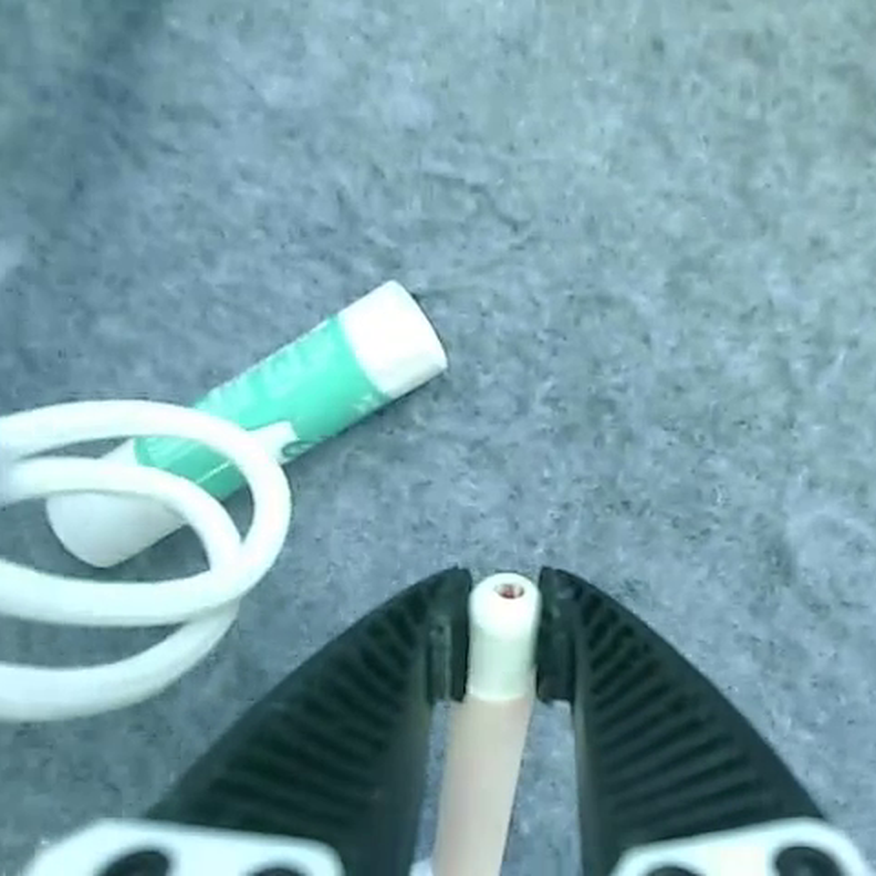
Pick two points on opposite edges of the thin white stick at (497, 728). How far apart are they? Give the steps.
True size: about 1.2 cm
Edges: (451, 721), (526, 733)
Apparent size = sqrt((526 - 451)^2 + (733 - 721)^2) = 76 px
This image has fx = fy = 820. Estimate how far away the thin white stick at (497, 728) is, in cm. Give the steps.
Distance from the camera = focal length * true size / apparent size = 820 * 1.2 / 76 = 12.9 cm
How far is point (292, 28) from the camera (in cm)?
16.2
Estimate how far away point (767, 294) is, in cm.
16.4
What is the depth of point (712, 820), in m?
0.08
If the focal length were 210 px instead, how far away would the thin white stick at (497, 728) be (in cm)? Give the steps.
Distance from the camera = focal length * true size / apparent size = 210 * 1.2 / 76 = 3.3 cm
